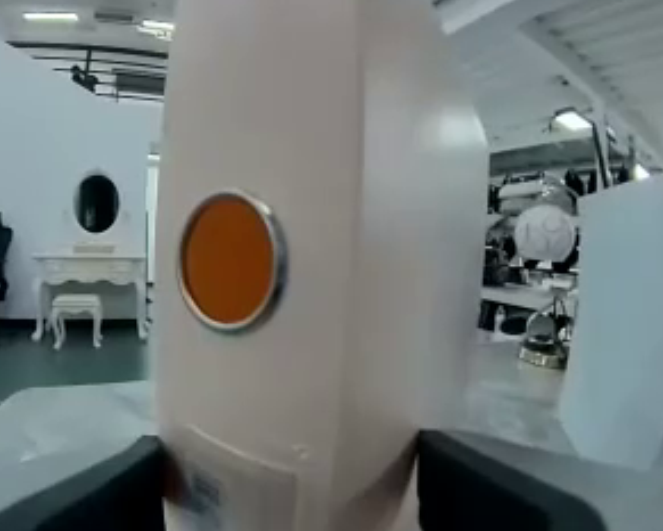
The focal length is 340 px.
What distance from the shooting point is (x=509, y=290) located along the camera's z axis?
6.421ft

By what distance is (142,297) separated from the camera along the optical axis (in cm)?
272.1

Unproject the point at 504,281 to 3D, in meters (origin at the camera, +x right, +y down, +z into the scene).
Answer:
(1.127, 0.102, 2.150)

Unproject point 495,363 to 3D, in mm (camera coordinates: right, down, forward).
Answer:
(362, 213, 716)

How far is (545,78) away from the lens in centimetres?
266.5

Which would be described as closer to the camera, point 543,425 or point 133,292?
point 543,425

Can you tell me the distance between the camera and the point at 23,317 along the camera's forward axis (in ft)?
7.832

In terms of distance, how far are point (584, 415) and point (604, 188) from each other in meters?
1.398

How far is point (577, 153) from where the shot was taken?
5.614ft

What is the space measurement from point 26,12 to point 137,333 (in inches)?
290.01

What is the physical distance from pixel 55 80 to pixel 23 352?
8.147 feet

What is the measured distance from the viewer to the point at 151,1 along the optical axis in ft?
17.458

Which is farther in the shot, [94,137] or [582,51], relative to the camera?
[94,137]

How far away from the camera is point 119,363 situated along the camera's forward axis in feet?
6.967

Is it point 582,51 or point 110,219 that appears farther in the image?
point 110,219

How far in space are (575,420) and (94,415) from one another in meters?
0.632

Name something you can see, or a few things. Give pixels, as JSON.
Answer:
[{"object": "orange disc", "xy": [231, 260]}, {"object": "pink box", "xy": [313, 308]}]

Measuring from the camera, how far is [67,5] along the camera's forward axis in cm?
472.0
